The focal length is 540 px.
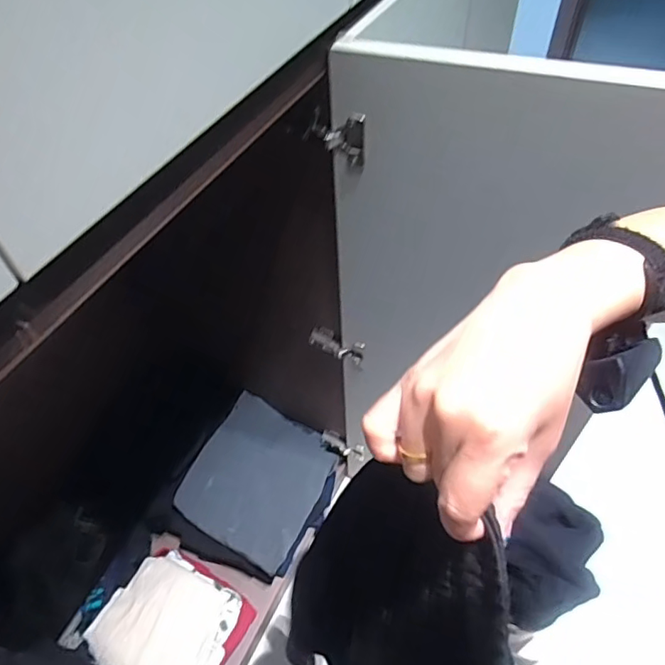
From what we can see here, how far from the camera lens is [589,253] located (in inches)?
11.48

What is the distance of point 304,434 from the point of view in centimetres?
124.7

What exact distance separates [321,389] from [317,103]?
2.205 ft

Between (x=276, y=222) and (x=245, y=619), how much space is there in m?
0.771

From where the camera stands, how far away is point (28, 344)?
1.104 ft

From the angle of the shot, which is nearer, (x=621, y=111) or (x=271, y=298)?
(x=621, y=111)

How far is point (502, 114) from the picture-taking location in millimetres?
518

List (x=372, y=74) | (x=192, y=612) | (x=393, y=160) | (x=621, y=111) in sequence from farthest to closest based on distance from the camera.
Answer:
(x=192, y=612)
(x=393, y=160)
(x=372, y=74)
(x=621, y=111)

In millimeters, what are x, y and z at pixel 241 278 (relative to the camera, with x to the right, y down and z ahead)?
(-166, -99, 975)

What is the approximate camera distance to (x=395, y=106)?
0.551 metres

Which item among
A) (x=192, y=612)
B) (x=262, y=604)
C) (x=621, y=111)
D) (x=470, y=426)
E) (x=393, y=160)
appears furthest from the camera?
(x=262, y=604)

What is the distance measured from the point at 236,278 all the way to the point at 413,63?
55.1 cm

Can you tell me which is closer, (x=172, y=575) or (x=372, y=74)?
(x=372, y=74)

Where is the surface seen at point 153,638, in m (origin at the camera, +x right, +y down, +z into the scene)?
(-0.312, 0.531, 0.939)

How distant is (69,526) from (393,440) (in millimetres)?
1075

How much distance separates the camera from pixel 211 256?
0.932 metres

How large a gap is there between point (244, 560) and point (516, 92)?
0.986 m

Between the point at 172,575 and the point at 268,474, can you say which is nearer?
the point at 172,575

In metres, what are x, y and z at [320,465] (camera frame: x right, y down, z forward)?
(-0.027, 0.301, 1.218)

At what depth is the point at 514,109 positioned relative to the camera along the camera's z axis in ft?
1.674

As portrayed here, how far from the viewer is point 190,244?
0.911 metres

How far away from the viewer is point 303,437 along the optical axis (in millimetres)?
1243

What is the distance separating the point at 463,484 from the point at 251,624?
1.025m
